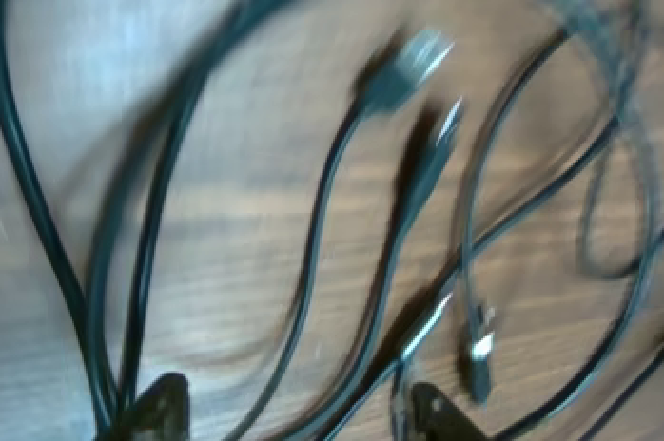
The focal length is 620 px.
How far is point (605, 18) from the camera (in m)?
0.25
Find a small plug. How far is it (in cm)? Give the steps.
Position in the image: (408, 59)
Opposite edges: (381, 50), (420, 86)
Size in pixels = √((420 − 381)² + (86 − 50)²) = 53 px
Actual size ≈ 1.9 cm
Distance = focal length × actual size / size in pixels = 620 × 1.9 / 53 = 22.2 cm
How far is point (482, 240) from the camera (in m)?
0.25
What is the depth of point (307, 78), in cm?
20.2
